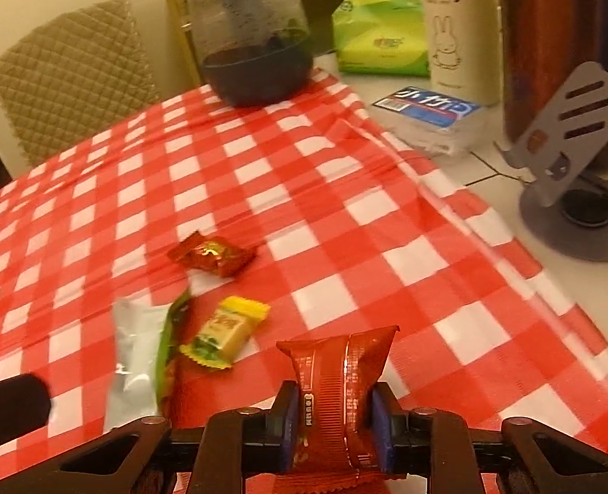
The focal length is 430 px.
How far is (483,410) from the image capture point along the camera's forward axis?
162mm

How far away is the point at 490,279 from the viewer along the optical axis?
210 millimetres

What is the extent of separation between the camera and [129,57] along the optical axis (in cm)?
99.4

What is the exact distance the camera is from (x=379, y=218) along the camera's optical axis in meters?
0.265

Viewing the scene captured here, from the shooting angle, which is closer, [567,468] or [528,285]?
[567,468]

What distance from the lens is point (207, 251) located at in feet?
0.837

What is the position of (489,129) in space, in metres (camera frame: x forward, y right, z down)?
(0.327, 0.151, -0.100)

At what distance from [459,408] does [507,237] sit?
108 millimetres

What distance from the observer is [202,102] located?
51.7cm

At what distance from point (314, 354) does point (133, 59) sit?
3.637 feet

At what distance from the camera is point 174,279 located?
0.271m

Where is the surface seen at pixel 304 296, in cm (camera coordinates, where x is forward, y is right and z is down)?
(23.5, 0.0, 2.7)

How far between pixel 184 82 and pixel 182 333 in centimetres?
120.6

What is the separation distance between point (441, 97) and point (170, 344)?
269 millimetres

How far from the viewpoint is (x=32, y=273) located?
33.2 centimetres

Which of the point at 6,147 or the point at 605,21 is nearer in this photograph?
the point at 605,21

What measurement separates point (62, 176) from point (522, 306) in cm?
51.8

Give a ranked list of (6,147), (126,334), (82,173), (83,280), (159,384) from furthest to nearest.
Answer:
(6,147)
(82,173)
(83,280)
(126,334)
(159,384)

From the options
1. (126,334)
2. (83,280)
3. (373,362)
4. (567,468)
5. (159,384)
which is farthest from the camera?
(83,280)

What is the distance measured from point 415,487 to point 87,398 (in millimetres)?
182

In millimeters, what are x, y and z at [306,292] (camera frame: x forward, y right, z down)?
(237, 2, 25)

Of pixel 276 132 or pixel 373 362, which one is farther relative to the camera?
pixel 276 132

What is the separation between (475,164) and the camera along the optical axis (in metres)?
0.295
